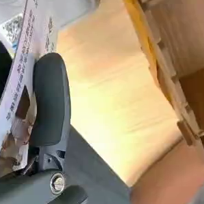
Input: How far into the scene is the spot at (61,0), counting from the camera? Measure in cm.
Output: It's about 22.6 cm away.
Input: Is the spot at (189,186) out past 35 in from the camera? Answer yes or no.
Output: no
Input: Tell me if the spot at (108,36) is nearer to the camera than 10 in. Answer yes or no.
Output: no
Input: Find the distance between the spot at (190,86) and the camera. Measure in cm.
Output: 26.1 cm.
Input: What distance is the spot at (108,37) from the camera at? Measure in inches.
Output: Its depth is about 12.1 in.
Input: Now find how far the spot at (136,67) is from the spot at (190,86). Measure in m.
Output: Around 0.102 m.
